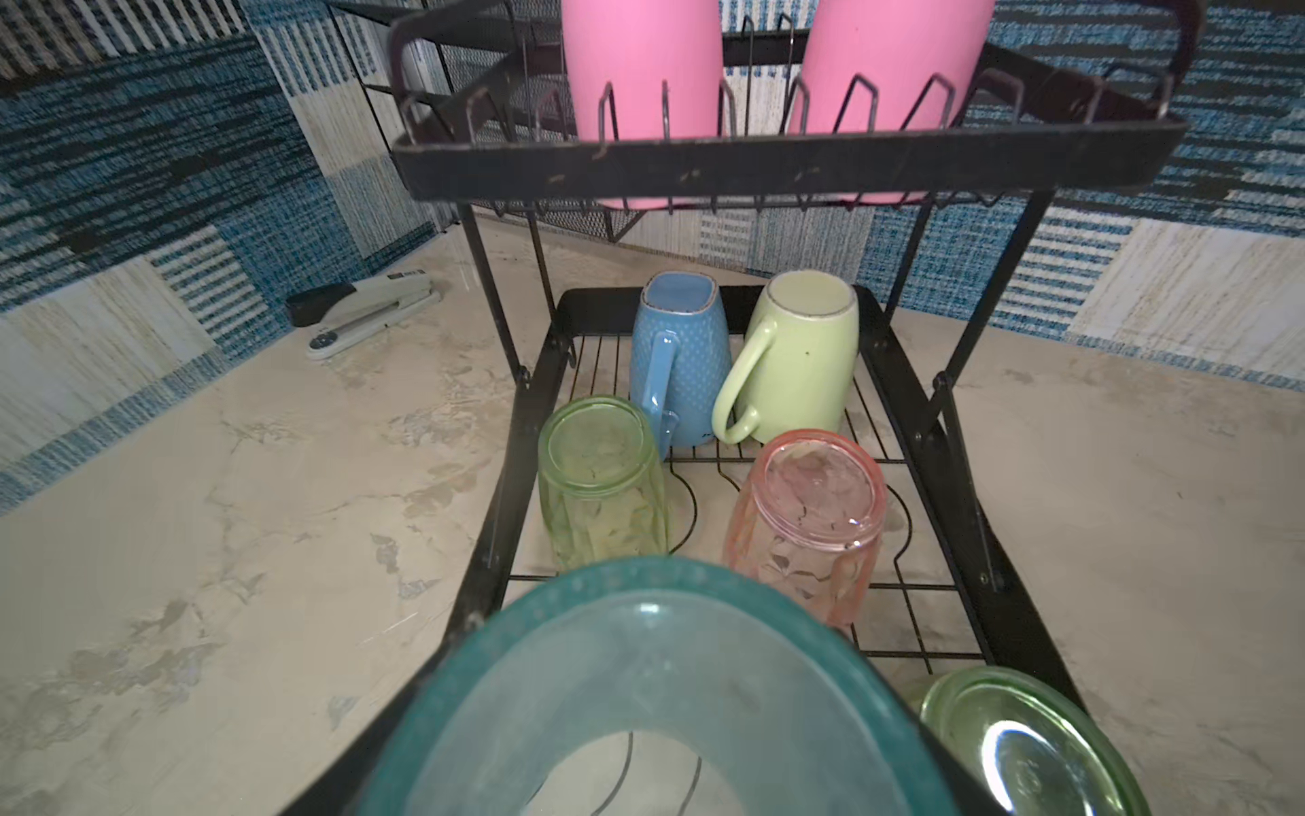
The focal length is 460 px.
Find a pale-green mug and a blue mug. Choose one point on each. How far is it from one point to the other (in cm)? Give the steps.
Pale-green mug: at (786, 386), depth ≈ 31.4 cm
Blue mug: at (682, 335), depth ≈ 29.9 cm
Difference in the image plane ≈ 7.9 cm
Depth difference = 31.4 − 29.9 = 1.5 cm
Total distance = √(difference in the image plane² + depth difference²) = √(7.9² + 1.5²) = 8.0 cm
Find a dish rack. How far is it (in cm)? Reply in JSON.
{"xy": [486, 148], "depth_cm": 15.7}
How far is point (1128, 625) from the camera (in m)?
0.28
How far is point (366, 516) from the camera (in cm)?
36.4
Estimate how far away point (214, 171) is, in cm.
50.4
